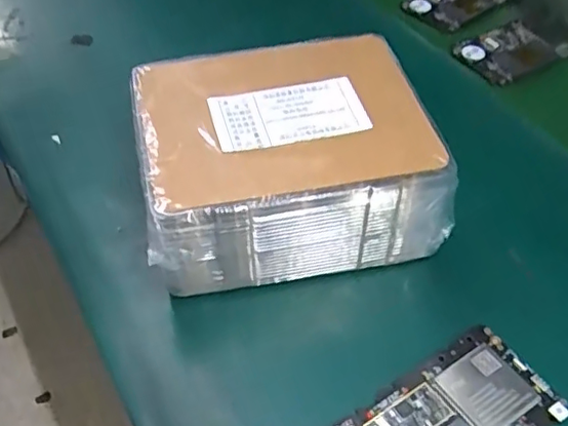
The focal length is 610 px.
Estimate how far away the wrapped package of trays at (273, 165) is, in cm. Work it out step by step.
Endpoints: (144, 200), (452, 155)
True size ≈ 20.1 cm
Size in the image = √((452 − 144)² + (200 − 155)²) = 311 px
Distance = focal length × true size / size in the image = 610 × 20.1 / 311 = 39.4 cm
